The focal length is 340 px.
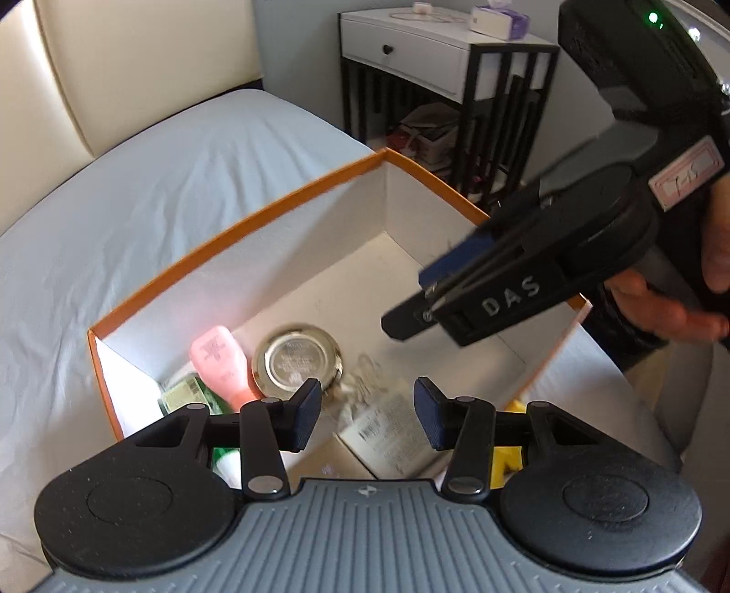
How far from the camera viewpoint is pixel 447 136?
888 millimetres

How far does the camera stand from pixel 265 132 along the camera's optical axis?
1.709 ft

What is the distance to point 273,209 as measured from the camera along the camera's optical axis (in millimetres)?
245

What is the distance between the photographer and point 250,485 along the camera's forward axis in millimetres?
59

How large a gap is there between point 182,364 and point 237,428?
246 millimetres

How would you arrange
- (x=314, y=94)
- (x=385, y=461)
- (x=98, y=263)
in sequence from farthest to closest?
(x=314, y=94)
(x=98, y=263)
(x=385, y=461)

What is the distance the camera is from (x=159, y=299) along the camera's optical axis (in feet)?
0.726

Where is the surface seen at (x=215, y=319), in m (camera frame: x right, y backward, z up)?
(-0.137, -0.284, -0.015)

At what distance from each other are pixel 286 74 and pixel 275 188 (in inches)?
21.94

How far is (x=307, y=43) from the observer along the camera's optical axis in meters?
0.689

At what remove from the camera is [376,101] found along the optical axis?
0.951m

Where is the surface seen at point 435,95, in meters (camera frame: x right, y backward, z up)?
(0.145, -0.610, 0.443)

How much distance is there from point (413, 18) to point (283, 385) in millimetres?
835

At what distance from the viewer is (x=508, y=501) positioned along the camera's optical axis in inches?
2.03

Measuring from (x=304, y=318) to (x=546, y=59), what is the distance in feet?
2.785

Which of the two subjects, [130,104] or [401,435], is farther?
[130,104]

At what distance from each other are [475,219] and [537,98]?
29.20 inches

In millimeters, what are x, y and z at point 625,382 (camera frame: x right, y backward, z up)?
(278, -277, -85)

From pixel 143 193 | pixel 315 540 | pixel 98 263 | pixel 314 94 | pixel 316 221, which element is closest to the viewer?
pixel 315 540

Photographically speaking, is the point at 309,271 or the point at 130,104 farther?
the point at 130,104

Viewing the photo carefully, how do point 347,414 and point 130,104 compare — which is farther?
point 130,104

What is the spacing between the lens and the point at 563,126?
0.738 meters

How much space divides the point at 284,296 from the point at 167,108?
24.05 inches
